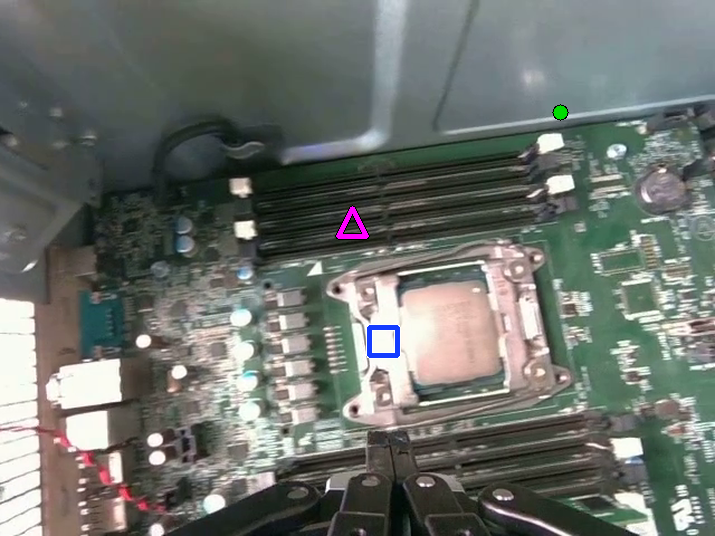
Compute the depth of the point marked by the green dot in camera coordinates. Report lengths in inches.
8.2 inches.

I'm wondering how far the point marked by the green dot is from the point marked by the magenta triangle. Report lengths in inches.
4.4 inches.

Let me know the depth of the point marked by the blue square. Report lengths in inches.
7.8 inches.

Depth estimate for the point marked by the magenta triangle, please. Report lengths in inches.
8.2 inches.

